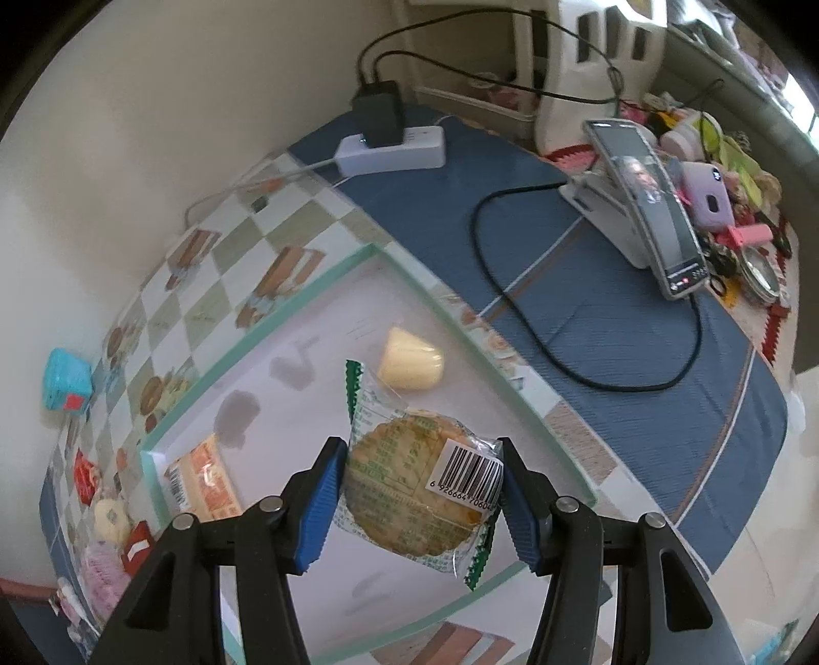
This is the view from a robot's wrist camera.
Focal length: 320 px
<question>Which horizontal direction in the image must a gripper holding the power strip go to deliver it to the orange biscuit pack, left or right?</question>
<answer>left</answer>
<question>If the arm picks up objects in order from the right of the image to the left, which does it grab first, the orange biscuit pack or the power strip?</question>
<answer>the power strip</answer>
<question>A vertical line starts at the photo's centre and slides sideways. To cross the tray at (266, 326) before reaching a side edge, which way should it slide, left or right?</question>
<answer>left</answer>
